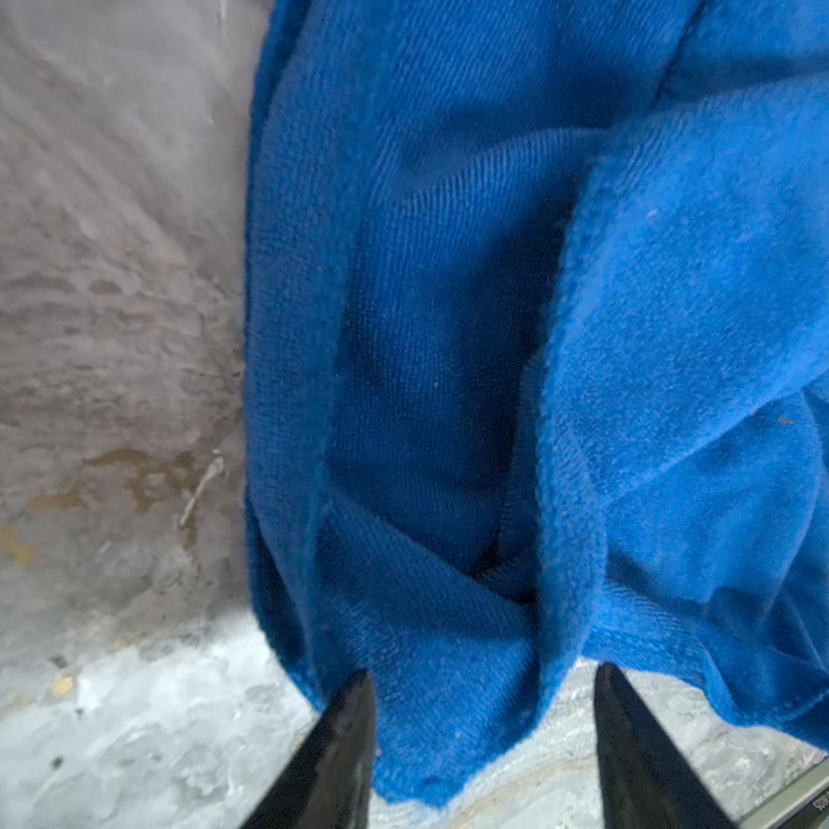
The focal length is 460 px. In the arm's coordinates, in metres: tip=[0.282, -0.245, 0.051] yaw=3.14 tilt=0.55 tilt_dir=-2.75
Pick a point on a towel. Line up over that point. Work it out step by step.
Towel: at (480, 369)
Spot straight below the gripper: (461, 669)
Error right in the picture ~ 0.017 m
Error up in the picture ~ 0.057 m
Picture right, in the arm's axes = (cos(yaw), sin(yaw)) = (cos(3.14), sin(3.14)) = (-1.000, 0.002)
Picture up, in the arm's axes = (-sin(yaw), cos(yaw)) = (-0.002, -1.000)
Move = error right * picture right + error up * picture up = 0.017 * (-1.000, 0.002) + 0.057 * (-0.002, -1.000) = (-0.017, -0.057) m
New position = tip + move = (0.282, -0.245) + (-0.017, -0.057) = (0.265, -0.302) m
Length of the move = sqrt((-0.017)**2 + (-0.057)**2) = 0.059 m
Lined up before the move (within 0.02 m)? 0.059 >= 0.02, so no
